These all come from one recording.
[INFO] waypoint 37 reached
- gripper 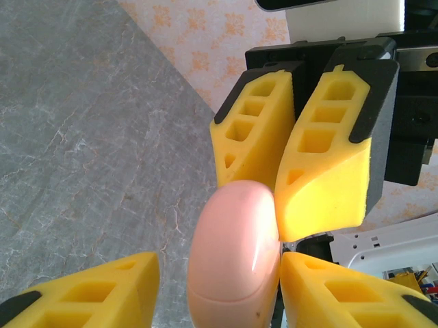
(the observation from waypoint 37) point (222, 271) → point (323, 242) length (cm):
44.0
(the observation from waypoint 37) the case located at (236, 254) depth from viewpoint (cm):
7.1
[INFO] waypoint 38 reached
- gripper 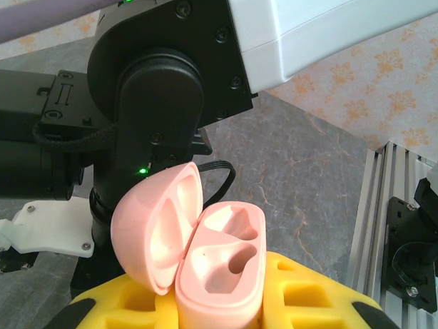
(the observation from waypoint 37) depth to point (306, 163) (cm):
8.3
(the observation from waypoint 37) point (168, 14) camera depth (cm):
65.1
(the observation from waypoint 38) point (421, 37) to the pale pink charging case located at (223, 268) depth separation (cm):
47.2
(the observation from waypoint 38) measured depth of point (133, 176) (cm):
15.1
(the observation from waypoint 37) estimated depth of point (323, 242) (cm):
45.7
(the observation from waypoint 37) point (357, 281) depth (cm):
6.8
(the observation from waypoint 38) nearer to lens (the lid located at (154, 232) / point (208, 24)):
lid located at (154, 232)
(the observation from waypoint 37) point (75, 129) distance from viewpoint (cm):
38.8
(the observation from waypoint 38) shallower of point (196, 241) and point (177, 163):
point (196, 241)
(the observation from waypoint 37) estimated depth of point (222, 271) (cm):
7.1
